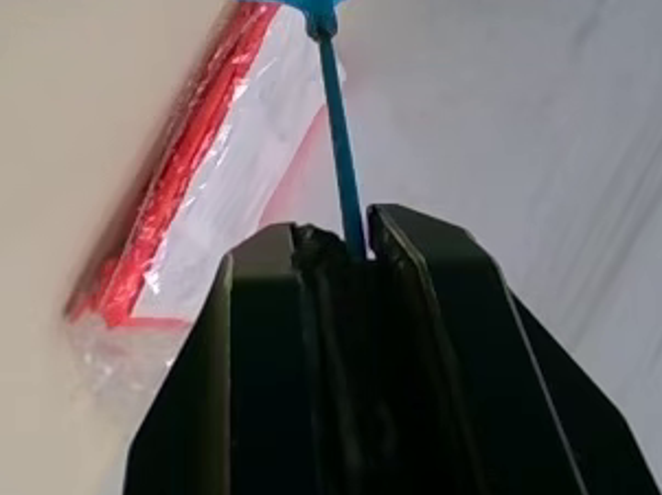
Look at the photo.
The spot at pixel x=658, y=209 and the spot at pixel x=397, y=458: which is further from the camera?
The spot at pixel x=658, y=209.
If I'm looking through this camera, how far away is the spot at pixel x=237, y=277? A rough figure will do.
7 cm.
How far is the spot at pixel x=237, y=277 away from the spot at pixel x=483, y=279? A rough figure will do.
2 cm.
Report the depth value at the spot at pixel x=649, y=487. A rough figure will do.
6 cm.
closer one? the spot at pixel x=483, y=279 / the spot at pixel x=560, y=196
The spot at pixel x=483, y=279.
Estimate the distance that separates the spot at pixel x=397, y=458 and the spot at pixel x=649, y=487. A rough figure will do.
2 cm.
